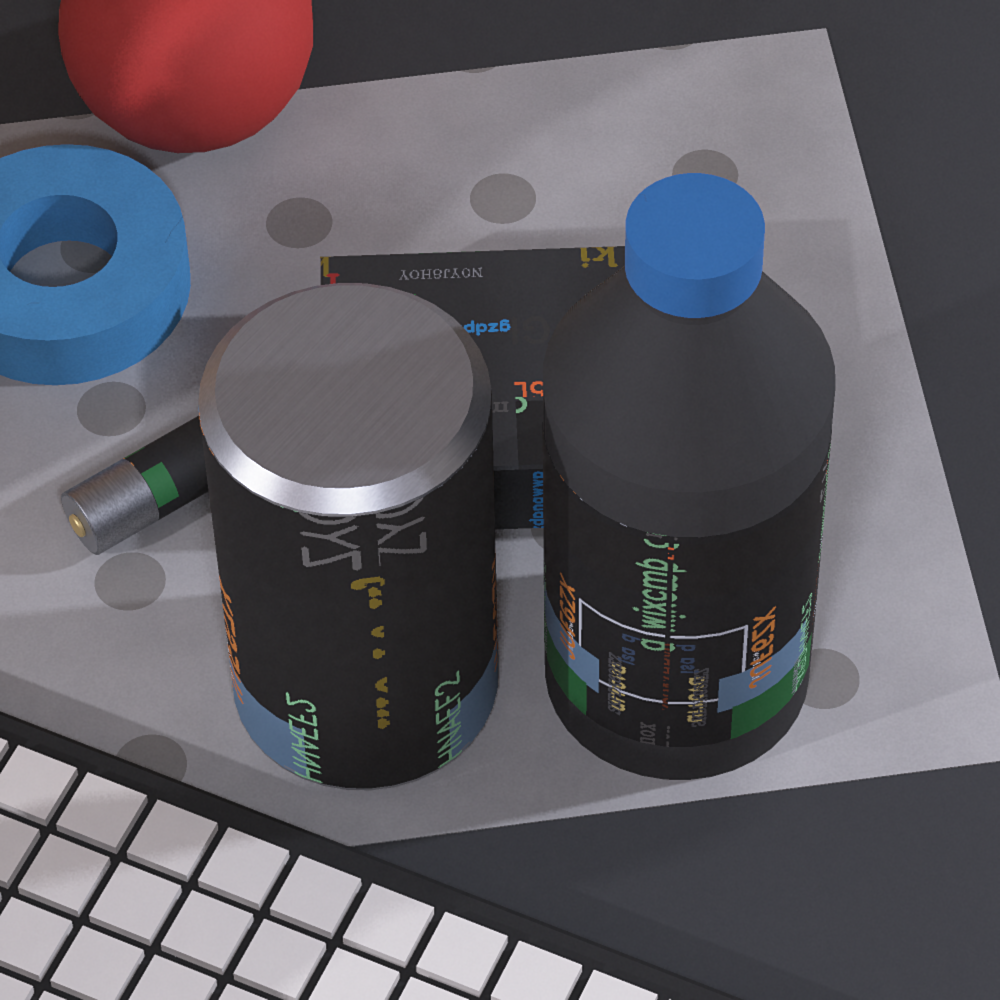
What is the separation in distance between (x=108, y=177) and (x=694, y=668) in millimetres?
237

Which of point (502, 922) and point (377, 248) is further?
point (377, 248)

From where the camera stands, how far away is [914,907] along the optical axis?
3.067ft

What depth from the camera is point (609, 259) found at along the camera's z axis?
1020mm

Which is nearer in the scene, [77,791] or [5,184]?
[77,791]

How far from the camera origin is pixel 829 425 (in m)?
0.880

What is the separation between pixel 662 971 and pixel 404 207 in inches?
10.04

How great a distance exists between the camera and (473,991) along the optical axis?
904 mm

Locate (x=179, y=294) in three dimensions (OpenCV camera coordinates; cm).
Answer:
(-8.5, -5.5, 103.8)

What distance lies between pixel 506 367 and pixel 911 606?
12.0 cm

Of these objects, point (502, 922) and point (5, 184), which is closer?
point (502, 922)

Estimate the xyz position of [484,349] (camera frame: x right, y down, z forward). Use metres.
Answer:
(-0.004, -0.039, 1.003)

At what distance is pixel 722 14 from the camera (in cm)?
110.9

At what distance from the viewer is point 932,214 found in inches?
41.88

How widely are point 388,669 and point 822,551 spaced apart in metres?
0.141

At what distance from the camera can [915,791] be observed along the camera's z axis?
0.954 m

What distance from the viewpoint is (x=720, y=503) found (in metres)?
0.866
